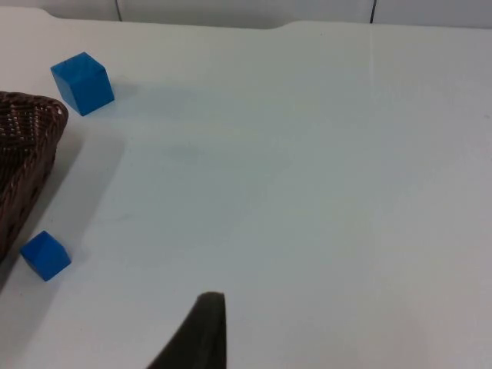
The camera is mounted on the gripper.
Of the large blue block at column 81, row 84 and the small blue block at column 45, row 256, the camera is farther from the large blue block.
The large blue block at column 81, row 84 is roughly 2.7 inches across.
